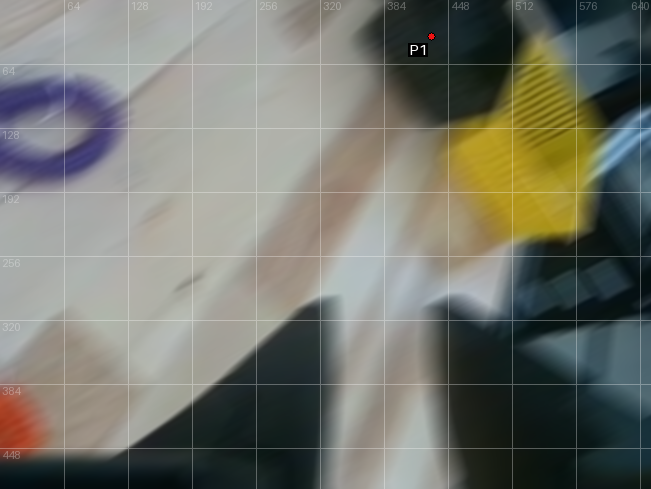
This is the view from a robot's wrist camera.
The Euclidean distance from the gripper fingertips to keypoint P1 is 0.33m.
